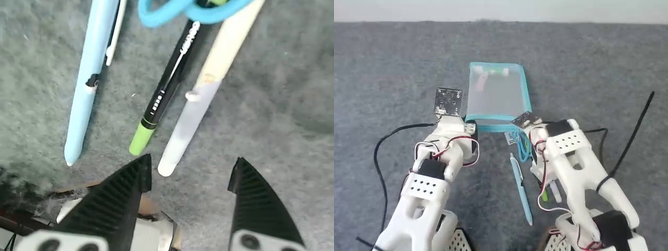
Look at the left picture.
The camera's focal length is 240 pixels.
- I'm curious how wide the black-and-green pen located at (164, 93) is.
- Approximately 11 mm.
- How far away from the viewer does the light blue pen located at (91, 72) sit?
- The depth is 131 mm.
